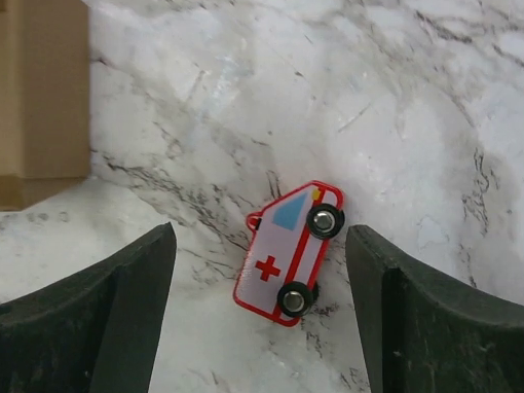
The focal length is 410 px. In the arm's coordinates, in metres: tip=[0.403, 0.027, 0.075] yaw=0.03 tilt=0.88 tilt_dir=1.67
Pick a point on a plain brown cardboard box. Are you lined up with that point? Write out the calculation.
Plain brown cardboard box: pixel (16, 23)
Where the gripper would land, going straight down: (270, 220)
Offset right in the image ≈ -0.101 m
Offset up in the image ≈ 0.083 m
Image right, in the arm's axes = (cos(yaw), sin(yaw)) = (cos(0.03), sin(0.03)) = (1.000, 0.030)
Image up, in the arm's axes = (-sin(yaw), cos(yaw)) = (-0.030, 1.000)
Move = offset right · image right + offset up · image up = -0.101 · (1.000, 0.030) + 0.083 · (-0.030, 1.000) = (-0.103, 0.080) m
New position = tip + move = (0.403, 0.027) + (-0.103, 0.080) = (0.300, 0.107) m
Distance to move = √((-0.103)² + 0.080²) = 0.130 m
Lined up (within 0.02 m)? 0.130 ≥ 0.02, so no
